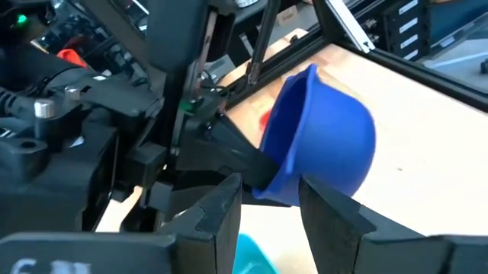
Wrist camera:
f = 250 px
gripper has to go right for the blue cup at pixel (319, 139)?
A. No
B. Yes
B. Yes
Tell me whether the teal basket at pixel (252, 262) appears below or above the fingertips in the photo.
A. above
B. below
B. below
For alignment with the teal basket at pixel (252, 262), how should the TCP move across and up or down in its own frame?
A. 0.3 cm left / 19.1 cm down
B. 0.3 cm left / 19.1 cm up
A. 0.3 cm left / 19.1 cm down
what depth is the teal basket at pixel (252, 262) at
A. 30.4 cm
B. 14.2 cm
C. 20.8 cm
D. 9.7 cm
A. 30.4 cm
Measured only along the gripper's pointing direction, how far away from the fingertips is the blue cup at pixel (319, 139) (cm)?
1.0 cm
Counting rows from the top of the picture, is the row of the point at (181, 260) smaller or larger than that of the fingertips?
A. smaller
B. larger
B. larger
